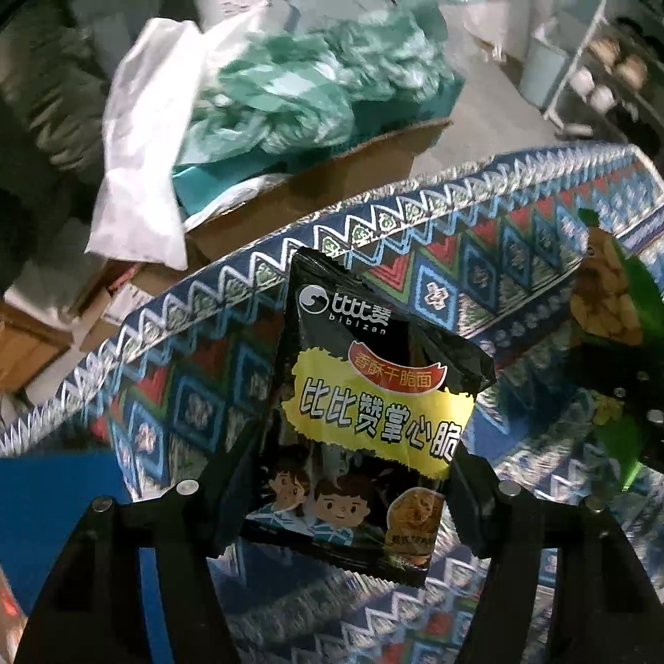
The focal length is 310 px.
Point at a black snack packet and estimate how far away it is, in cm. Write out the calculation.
Pixel: (375, 390)
Opposite edges: (271, 391), (456, 447)
Size in pixels = √((456 - 271)² + (447 - 391)²) = 193 px
Real size ≈ 6.1 cm
Depth = focal length × real size / size in pixels = 310 × 6.1 / 193 = 9.8 cm
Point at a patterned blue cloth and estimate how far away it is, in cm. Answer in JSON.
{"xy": [477, 247], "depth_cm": 17.7}
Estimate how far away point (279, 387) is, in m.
0.096
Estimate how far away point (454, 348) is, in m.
0.102
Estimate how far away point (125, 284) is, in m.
0.394
